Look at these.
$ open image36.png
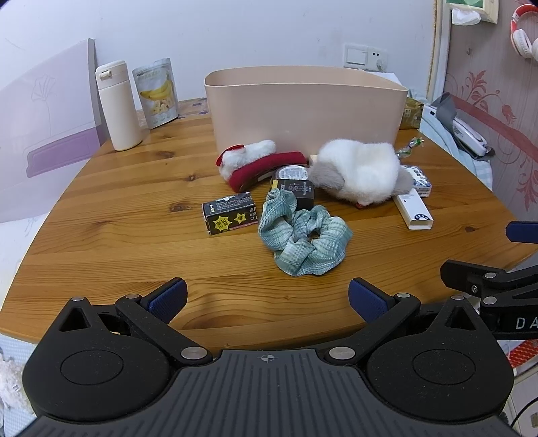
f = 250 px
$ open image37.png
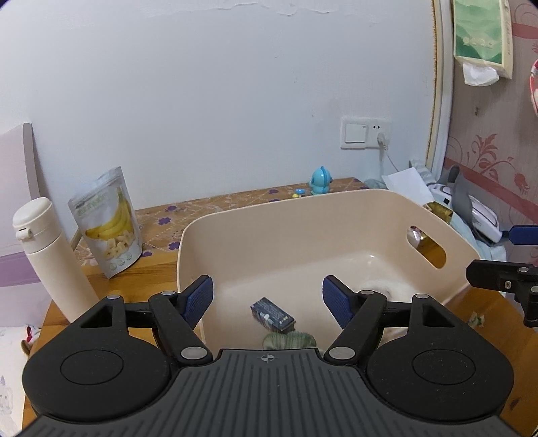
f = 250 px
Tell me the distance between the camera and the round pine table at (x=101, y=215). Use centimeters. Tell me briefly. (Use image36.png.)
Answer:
It's 27.4 centimeters away.
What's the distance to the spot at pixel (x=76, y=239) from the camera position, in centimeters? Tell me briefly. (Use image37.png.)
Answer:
44.4 centimeters from the camera.
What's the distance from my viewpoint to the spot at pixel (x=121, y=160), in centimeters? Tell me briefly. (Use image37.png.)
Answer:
48.7 centimeters.
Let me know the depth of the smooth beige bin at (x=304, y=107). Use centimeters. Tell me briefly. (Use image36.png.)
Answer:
I'd estimate 27.5 centimeters.
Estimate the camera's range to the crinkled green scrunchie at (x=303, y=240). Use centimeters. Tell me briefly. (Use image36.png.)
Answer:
Looks like 20.0 centimeters.
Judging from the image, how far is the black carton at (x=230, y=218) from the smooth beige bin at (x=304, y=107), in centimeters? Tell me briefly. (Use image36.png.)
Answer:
They're about 15.8 centimeters apart.
